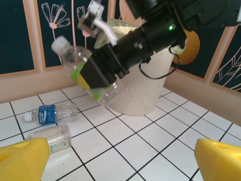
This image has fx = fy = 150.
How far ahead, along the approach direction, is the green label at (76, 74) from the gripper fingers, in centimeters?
About 20.1 cm.
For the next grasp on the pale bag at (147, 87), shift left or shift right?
Right.
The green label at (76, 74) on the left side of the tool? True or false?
True.
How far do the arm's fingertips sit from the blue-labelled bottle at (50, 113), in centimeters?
About 43.1 cm.
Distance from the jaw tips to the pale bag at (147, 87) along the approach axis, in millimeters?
About 381 mm.
